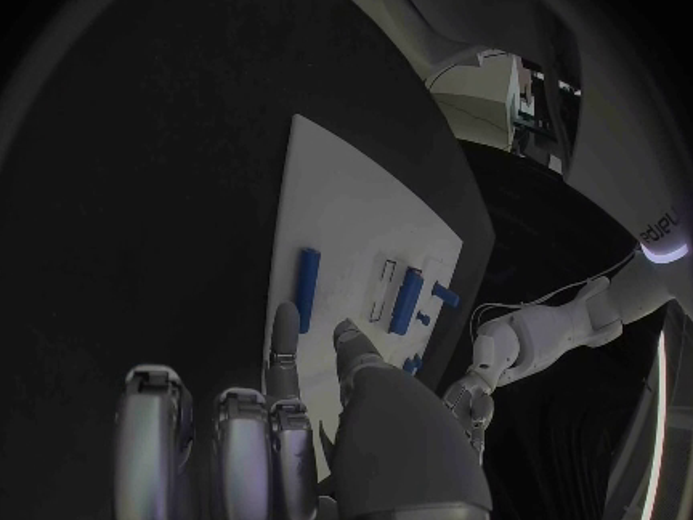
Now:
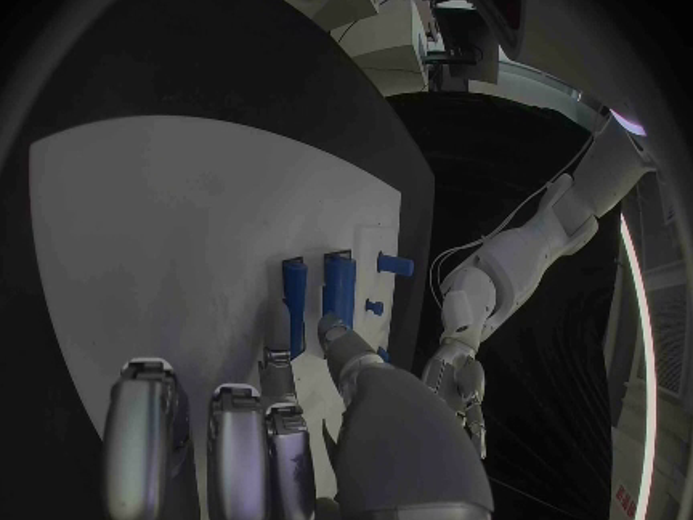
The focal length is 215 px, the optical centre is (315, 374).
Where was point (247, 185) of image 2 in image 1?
[379, 207]
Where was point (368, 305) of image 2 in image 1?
[418, 315]
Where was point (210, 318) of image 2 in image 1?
[341, 272]
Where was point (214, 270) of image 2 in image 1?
[351, 246]
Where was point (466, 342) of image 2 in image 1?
[485, 379]
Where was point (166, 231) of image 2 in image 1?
[339, 213]
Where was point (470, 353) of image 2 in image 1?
[487, 391]
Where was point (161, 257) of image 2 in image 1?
[333, 225]
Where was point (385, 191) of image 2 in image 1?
[451, 237]
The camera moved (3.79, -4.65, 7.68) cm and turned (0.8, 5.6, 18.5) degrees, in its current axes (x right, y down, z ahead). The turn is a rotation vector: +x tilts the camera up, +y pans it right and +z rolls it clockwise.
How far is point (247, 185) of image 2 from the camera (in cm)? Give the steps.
Match in image 1: (379, 207)
Lens distortion: too large to triangulate
Estimated depth ≈ 10.0 cm
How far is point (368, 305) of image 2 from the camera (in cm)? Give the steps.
Match in image 1: (418, 315)
Lens distortion: too large to triangulate
Estimated depth ≈ 24.4 cm
